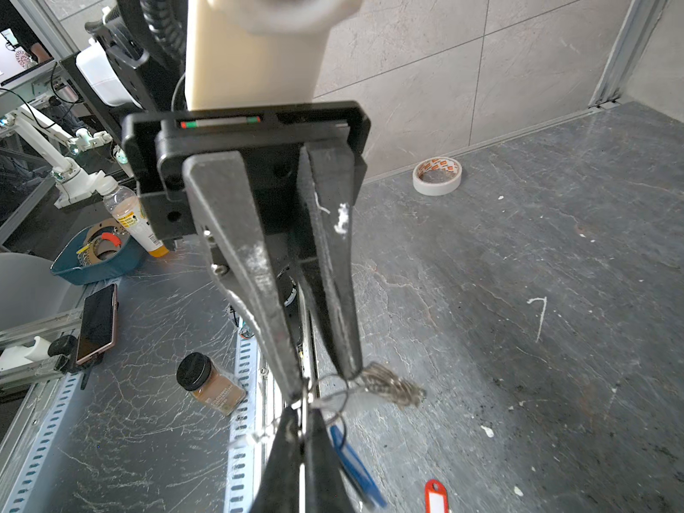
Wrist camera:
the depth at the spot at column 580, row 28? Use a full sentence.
The estimated depth of the spot at column 580, row 28 from the camera is 62.9 centimeters.
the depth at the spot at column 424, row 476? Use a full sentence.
The estimated depth of the spot at column 424, row 476 from the camera is 33.6 centimeters.
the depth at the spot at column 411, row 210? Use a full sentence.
The estimated depth of the spot at column 411, row 210 from the camera is 59.7 centimeters.
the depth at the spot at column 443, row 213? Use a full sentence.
The estimated depth of the spot at column 443, row 213 from the camera is 57.3 centimeters.
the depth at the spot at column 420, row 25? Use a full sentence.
The estimated depth of the spot at column 420, row 25 from the camera is 56.1 centimeters.
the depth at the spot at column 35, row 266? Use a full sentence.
The estimated depth of the spot at column 35, row 266 from the camera is 79.2 centimeters.
